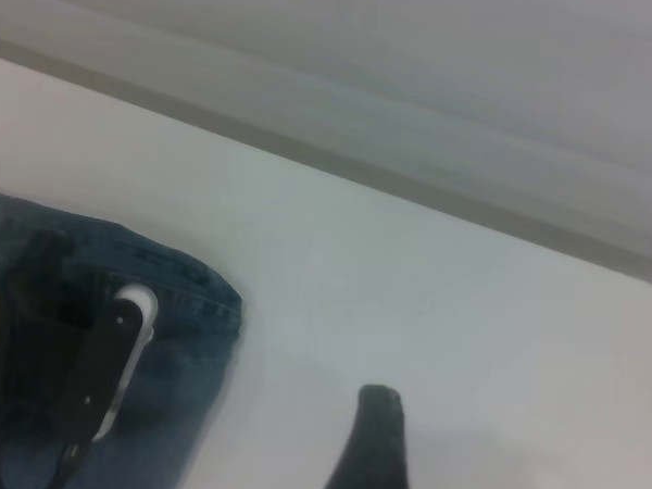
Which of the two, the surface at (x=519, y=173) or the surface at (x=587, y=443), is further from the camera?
surface at (x=519, y=173)
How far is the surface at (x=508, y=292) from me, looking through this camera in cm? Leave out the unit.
59.5
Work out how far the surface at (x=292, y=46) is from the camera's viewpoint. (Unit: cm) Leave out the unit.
59.8
